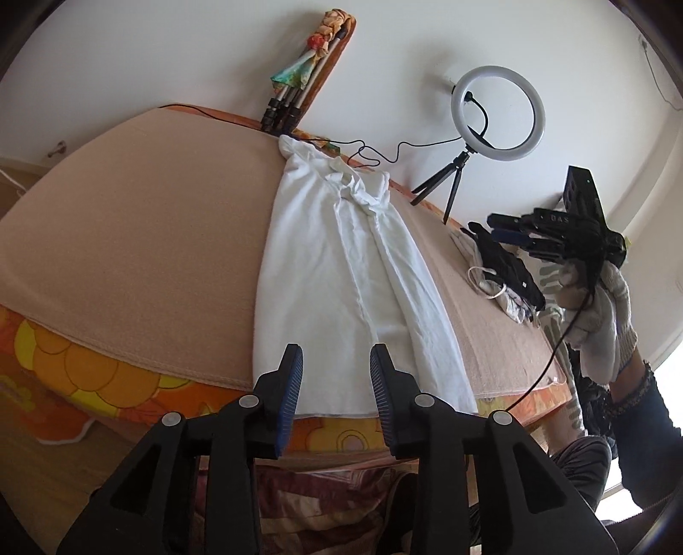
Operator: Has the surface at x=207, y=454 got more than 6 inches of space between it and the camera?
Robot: No
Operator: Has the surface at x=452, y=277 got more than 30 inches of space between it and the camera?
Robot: No
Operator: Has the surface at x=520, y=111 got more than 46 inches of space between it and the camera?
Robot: No
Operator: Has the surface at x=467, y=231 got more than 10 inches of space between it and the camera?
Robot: Yes
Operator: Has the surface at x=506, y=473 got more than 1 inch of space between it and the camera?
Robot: Yes
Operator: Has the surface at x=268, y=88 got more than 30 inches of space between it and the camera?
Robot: No
